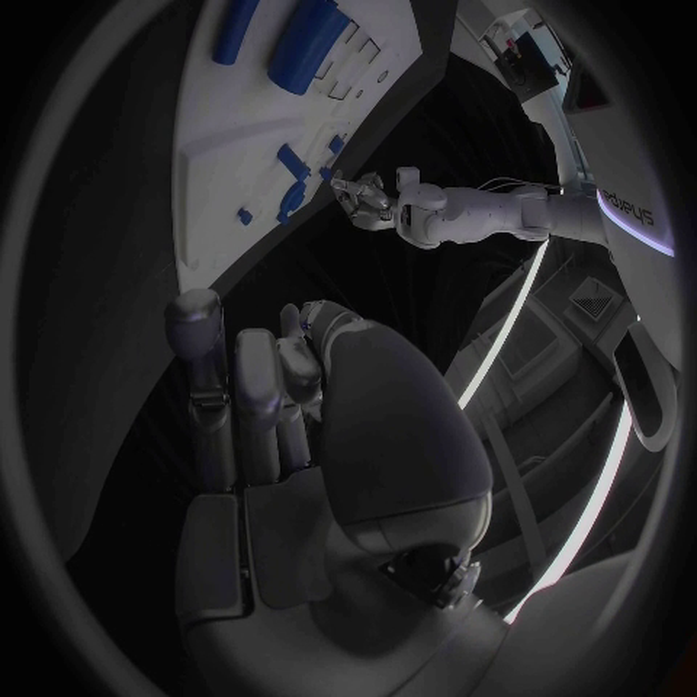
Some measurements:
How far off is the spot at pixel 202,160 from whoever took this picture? ~8.3 cm.
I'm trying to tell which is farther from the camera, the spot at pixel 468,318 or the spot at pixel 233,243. The spot at pixel 468,318.
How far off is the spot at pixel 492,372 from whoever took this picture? ~210.6 cm.
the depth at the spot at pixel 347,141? ~33.3 cm.
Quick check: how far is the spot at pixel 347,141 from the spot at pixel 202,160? ~37.5 cm.
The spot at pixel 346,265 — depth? ~88.9 cm.
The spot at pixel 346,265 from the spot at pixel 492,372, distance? ~235.6 cm.
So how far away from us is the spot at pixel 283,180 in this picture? ~22.9 cm.
